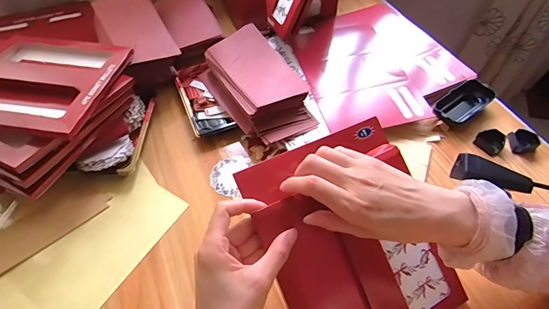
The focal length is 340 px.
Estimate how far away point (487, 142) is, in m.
0.512
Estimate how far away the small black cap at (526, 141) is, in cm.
51.8
